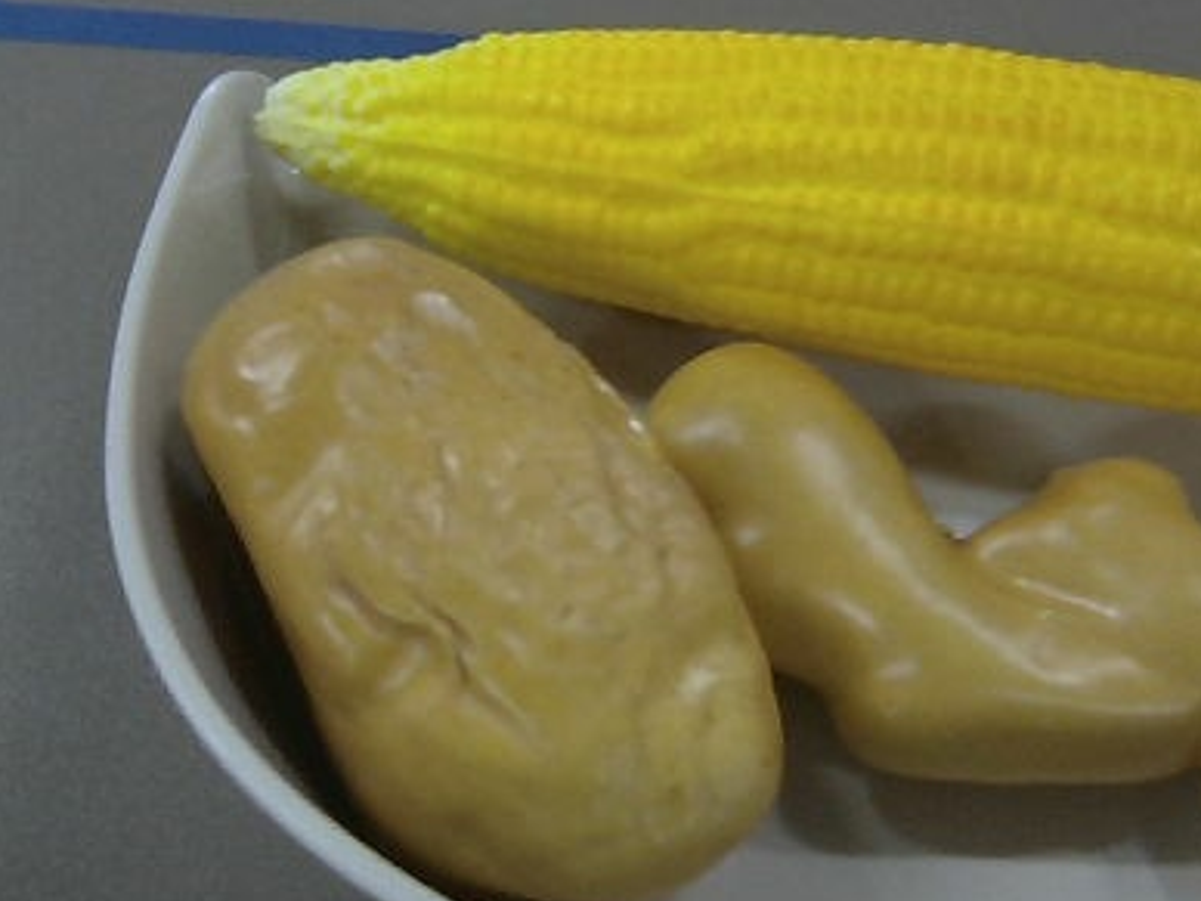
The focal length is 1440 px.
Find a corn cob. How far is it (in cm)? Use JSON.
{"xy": [1001, 218], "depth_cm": 19.4}
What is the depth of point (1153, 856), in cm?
20.4
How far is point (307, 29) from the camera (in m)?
0.279
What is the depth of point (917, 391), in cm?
24.0
